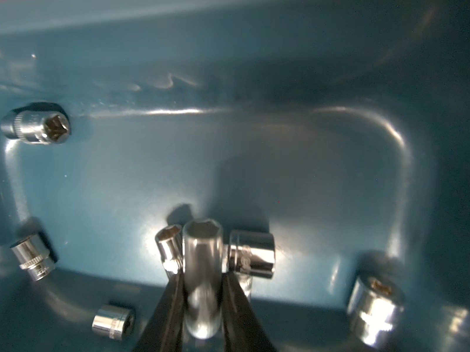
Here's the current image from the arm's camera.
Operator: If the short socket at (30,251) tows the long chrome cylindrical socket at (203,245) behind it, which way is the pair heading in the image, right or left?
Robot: left
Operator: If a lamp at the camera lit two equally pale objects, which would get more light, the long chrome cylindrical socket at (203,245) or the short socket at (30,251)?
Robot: the long chrome cylindrical socket
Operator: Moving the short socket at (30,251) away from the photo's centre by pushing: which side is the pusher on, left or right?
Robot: right
